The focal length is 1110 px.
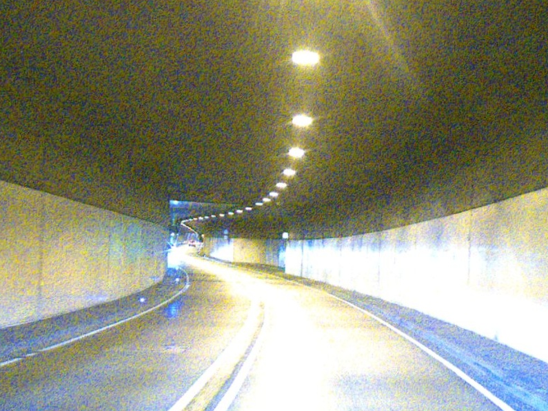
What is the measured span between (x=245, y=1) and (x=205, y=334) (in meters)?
10.4

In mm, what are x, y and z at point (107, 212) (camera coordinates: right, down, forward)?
(-4964, 230, 34171)

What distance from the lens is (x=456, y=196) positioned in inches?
1095

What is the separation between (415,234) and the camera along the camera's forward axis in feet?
118

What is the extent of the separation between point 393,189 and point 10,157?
21.9 m

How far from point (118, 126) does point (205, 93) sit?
707cm

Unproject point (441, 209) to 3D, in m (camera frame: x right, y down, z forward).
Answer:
(4.64, 0.10, 30.62)

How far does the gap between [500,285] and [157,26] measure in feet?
27.9

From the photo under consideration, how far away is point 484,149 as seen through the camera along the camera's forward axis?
943 inches

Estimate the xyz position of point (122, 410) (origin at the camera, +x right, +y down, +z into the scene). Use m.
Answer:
(-1.60, 2.07, 11.89)

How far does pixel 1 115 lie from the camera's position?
70.4 ft

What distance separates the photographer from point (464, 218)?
26.3 meters

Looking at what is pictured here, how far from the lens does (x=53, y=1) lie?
15760 mm

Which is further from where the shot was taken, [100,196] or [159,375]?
[100,196]

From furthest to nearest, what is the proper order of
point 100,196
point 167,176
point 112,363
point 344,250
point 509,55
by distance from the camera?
point 344,250, point 167,176, point 100,196, point 509,55, point 112,363

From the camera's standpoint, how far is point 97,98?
995 inches

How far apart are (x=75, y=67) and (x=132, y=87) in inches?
87.5

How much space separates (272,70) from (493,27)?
18.2 ft

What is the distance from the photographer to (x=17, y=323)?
23.0 meters

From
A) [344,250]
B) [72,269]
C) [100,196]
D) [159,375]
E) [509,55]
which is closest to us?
[159,375]

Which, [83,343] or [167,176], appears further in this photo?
[167,176]

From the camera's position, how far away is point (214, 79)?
2203 centimetres

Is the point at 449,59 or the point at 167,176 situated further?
the point at 167,176
